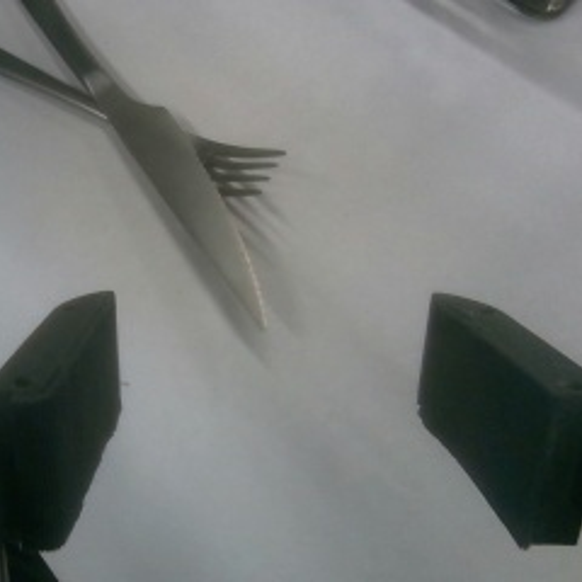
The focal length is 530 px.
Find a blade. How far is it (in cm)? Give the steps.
Location: (156, 141)
Endpoints: (175, 214), (214, 185)
Apparent size = sqrt((214 - 175)^2 + (214 - 185)^2) = 49 px
True size: about 1.7 cm
Depth = focal length * true size / apparent size = 530 * 1.7 / 49 = 18.4 cm
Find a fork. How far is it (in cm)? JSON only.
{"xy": [229, 161], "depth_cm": 20.4}
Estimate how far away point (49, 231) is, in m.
0.205
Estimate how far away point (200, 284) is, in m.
0.190
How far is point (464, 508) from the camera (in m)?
0.158
